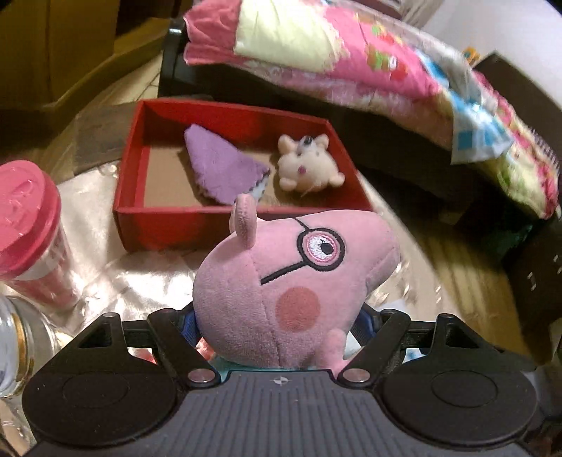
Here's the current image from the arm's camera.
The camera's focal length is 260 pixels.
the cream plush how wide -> 0.085 m.
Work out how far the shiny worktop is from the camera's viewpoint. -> 0.230 m.
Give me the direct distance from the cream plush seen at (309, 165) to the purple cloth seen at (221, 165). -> 0.113 m.
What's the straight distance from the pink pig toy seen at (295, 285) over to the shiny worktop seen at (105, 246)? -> 0.230 m.
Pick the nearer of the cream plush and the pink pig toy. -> The pink pig toy.
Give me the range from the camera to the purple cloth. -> 0.319 m.
